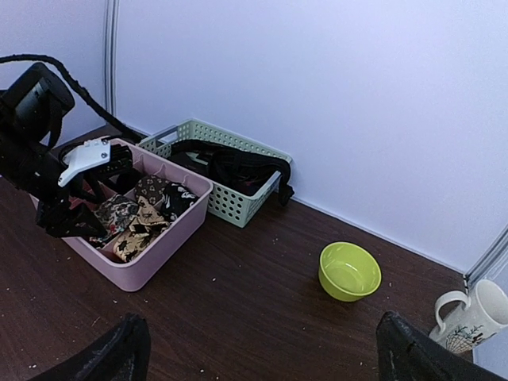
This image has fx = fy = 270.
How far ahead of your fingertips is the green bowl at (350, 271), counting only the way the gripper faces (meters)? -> around 0.293 m
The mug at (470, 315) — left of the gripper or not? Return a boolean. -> false
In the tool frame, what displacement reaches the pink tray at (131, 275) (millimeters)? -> 173 mm to the left, 150 mm down, 186 mm forward
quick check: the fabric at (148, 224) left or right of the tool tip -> left
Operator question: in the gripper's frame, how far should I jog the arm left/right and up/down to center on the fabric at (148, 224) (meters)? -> 0.151 m to the left, 0.095 m down
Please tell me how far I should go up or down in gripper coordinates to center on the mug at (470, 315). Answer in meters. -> 0.199 m down
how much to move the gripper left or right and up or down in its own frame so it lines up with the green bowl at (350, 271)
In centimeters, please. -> 16.4 cm to the right, 23.2 cm down
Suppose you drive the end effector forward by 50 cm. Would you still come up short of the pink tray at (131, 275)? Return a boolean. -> false
